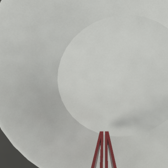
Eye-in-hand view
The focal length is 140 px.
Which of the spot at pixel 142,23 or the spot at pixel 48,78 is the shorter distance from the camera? the spot at pixel 142,23
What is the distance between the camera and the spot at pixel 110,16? around 0.085 metres
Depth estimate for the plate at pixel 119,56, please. around 0.096 metres
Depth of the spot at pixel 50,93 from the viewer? around 0.112 metres
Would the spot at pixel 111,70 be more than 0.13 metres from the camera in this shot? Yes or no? no
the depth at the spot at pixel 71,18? around 0.085 metres
